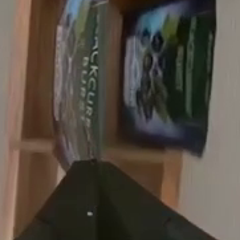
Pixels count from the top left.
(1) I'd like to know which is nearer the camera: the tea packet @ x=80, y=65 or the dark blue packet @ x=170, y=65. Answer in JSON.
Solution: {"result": "tea packet"}
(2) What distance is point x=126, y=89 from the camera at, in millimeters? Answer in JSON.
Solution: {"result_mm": 216}
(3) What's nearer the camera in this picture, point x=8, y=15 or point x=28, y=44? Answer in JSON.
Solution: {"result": "point x=28, y=44"}
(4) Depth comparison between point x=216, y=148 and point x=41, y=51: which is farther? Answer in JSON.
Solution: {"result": "point x=216, y=148"}
